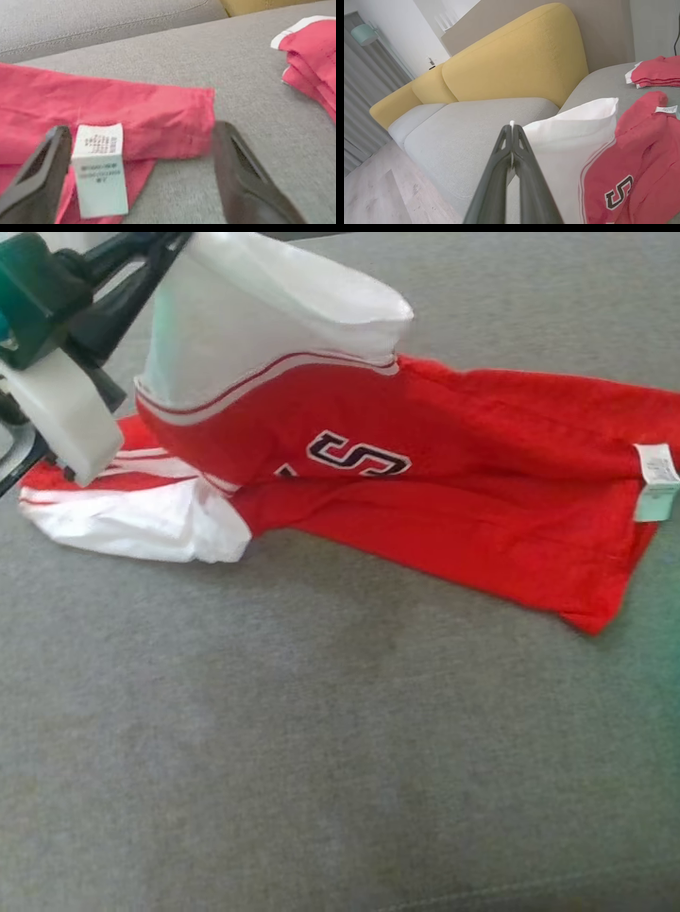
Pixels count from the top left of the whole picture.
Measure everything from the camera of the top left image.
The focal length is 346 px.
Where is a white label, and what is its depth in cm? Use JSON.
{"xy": [99, 168], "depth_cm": 17.3}
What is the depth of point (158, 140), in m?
0.20
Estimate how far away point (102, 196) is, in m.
0.18
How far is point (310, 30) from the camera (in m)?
0.23
